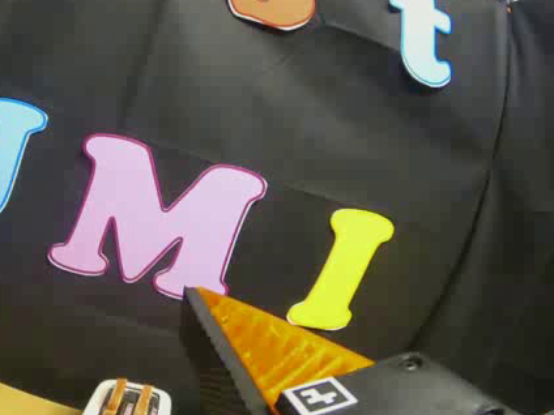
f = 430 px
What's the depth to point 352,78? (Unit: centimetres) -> 86.1 centimetres
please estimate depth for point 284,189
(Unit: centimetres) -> 81.7 centimetres
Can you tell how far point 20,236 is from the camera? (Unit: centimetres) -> 66.2 centimetres
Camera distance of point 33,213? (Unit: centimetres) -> 66.6 centimetres
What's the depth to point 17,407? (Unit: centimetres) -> 59.0 centimetres
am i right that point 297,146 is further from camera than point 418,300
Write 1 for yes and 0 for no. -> 0
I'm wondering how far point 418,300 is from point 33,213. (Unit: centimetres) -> 85.8 centimetres
